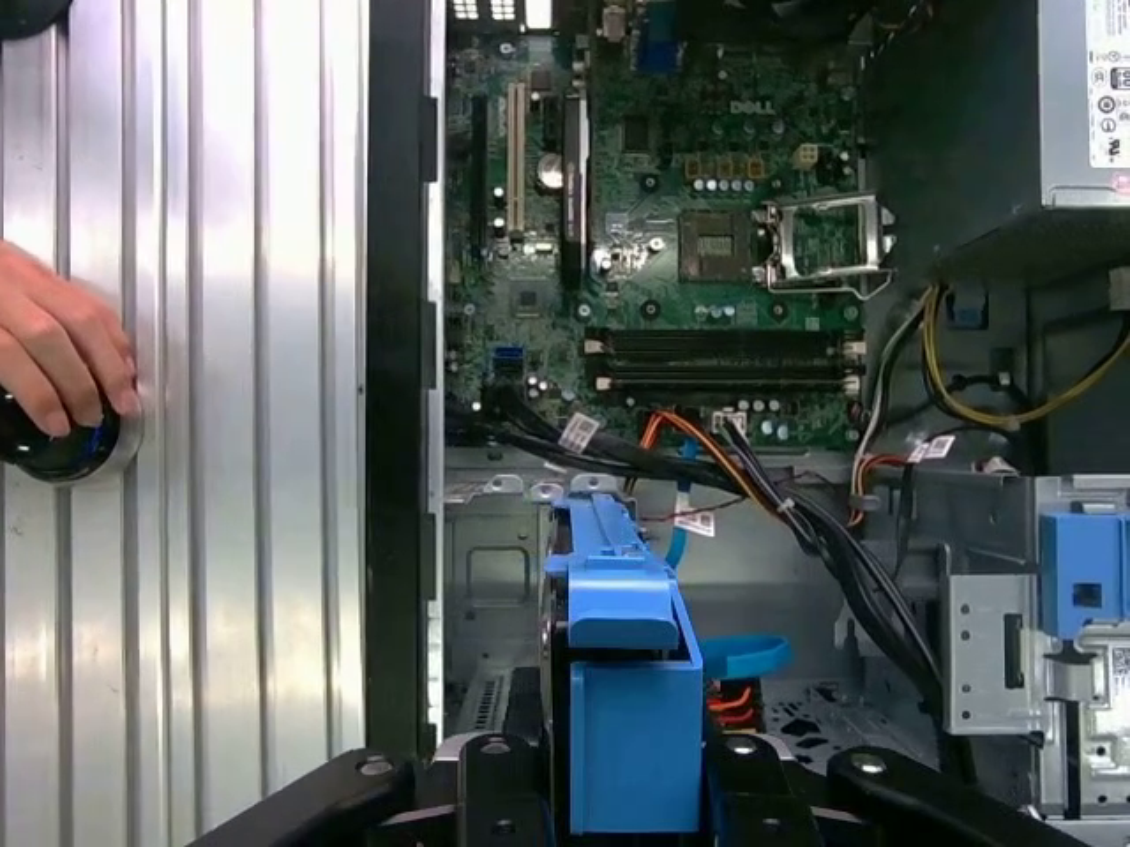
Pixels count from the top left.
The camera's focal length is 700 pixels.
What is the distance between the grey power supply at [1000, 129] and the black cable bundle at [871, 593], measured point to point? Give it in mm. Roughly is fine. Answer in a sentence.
A straight line from the grey power supply at [1000, 129] to the black cable bundle at [871, 593] would be 211 mm long.

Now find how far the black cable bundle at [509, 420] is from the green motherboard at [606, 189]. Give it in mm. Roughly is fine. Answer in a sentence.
The segment joining the green motherboard at [606, 189] and the black cable bundle at [509, 420] has a length of 156 mm.

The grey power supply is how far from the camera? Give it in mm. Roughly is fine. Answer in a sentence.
Seen from the camera, the grey power supply lies at a depth of 300 mm.

